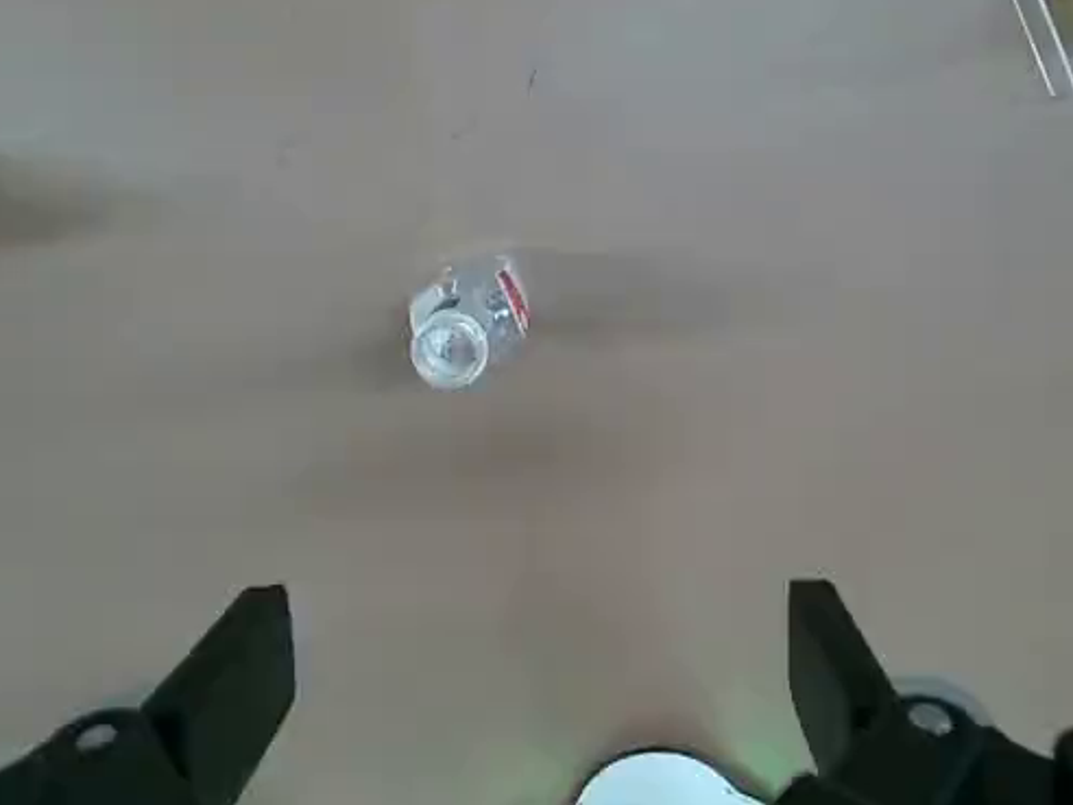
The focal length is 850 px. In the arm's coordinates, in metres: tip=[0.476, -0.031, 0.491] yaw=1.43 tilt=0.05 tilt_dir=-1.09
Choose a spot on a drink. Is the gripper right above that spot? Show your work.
Drink: pixel (467, 315)
Going straight down, the gripper lands at: (609, 271)
Error right in the picture: about -0.073 m
Error up in the picture: about -0.002 m
Picture right, in the arm's axes = (cos(yaw), sin(yaw)) = (cos(1.43), sin(1.43)) = (0.140, 0.990)
Picture up, in the arm's axes = (-sin(yaw), cos(yaw)) = (-0.990, 0.140)
Move = error right * picture right + error up * picture up = -0.073 * (0.140, 0.990) + (-0.002) * (-0.990, 0.140) = (-0.008, -0.073) m
New position = tip + move = (0.476, -0.031) + (-0.008, -0.073) = (0.468, -0.104) m
Distance to move = sqrt((-0.008)^2 + (-0.073)^2) = 0.073 m
Lined up (within 0.02 m)? 0.073 >= 0.02, so no
